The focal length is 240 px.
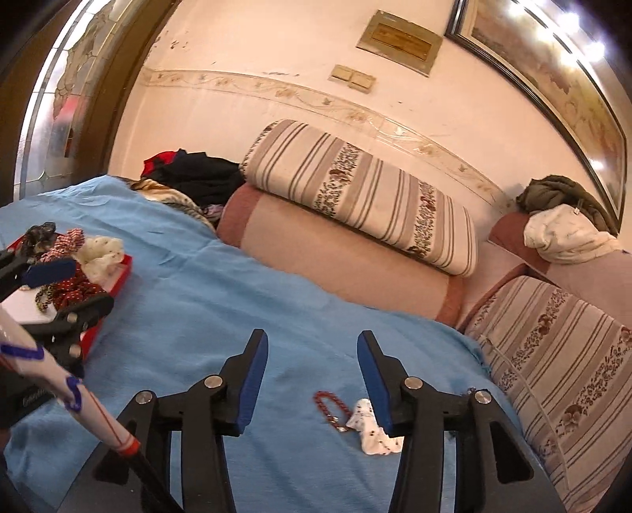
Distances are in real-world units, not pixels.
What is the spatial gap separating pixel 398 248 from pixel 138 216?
2.328 feet

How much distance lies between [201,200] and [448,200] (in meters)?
0.81

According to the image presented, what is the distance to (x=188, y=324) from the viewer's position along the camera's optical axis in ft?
1.03

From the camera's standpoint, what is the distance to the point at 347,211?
593mm

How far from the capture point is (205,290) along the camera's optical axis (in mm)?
403

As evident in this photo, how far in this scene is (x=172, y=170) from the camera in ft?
2.35

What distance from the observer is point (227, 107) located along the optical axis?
2.595 ft

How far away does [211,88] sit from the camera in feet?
2.49

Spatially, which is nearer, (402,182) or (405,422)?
(405,422)

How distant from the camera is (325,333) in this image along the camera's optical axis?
433 millimetres

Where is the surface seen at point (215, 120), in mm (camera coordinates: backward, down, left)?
(-812, -641, 407)

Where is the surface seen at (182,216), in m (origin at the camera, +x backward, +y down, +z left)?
(-0.603, -0.159, 0.366)

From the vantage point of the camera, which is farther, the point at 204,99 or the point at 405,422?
the point at 204,99

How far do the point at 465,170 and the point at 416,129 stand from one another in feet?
0.86

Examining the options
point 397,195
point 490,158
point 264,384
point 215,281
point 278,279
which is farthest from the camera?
point 490,158

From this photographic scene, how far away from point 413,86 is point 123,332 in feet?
3.76

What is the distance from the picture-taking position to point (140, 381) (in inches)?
7.92

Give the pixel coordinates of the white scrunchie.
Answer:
(373, 430)

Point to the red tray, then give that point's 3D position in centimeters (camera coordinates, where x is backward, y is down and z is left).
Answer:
(118, 284), at (-28.1, 1.8, 29.4)
